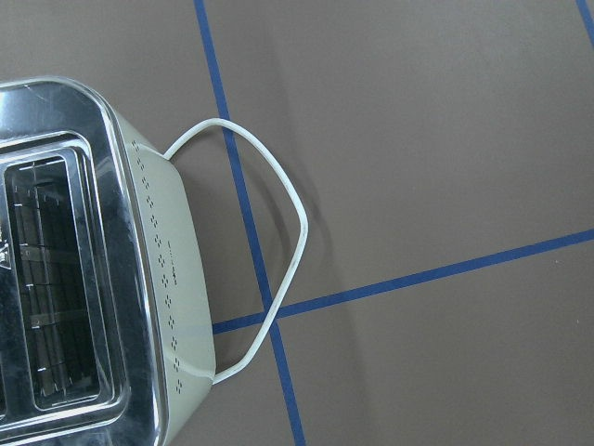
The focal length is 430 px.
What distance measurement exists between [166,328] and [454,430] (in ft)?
0.988

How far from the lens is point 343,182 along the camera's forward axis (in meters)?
0.441

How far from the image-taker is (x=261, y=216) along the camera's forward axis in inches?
17.23

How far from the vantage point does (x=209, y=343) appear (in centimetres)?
38.7

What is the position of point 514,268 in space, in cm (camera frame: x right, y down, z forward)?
(21.6, 4.4, 42.8)

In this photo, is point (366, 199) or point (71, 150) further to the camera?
point (366, 199)

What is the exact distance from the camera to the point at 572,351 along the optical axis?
41.7 centimetres

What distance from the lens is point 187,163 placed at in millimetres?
445

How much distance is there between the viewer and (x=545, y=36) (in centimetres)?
46.0

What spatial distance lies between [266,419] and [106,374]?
0.214m

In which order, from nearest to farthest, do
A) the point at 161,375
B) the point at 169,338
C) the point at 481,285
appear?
the point at 161,375 < the point at 169,338 < the point at 481,285

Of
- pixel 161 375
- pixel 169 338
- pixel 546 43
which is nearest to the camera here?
pixel 161 375

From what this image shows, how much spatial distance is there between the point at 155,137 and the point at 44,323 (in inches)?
9.35

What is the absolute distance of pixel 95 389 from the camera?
0.252 meters

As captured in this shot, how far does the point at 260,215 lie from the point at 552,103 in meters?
0.327

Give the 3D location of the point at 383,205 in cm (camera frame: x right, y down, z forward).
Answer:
(8.8, -1.9, 43.8)

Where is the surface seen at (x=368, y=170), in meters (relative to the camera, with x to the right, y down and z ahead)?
(0.074, -0.056, 0.443)

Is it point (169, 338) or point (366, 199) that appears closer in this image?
point (169, 338)

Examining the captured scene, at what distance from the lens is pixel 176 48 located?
1.514 ft

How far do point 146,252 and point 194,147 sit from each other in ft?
0.698

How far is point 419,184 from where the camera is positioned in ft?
1.444

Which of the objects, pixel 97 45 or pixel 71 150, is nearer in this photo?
pixel 71 150

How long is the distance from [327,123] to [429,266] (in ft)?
0.588
